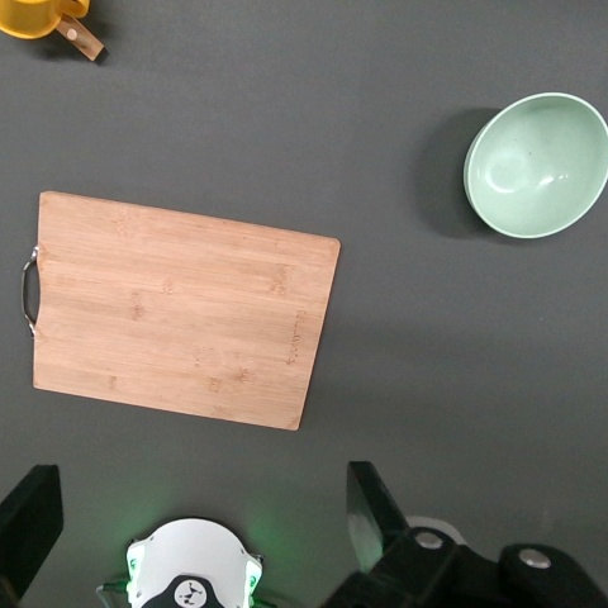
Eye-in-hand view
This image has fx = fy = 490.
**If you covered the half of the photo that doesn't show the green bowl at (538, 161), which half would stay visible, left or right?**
right

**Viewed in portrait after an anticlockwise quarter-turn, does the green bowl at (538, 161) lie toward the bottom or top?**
top

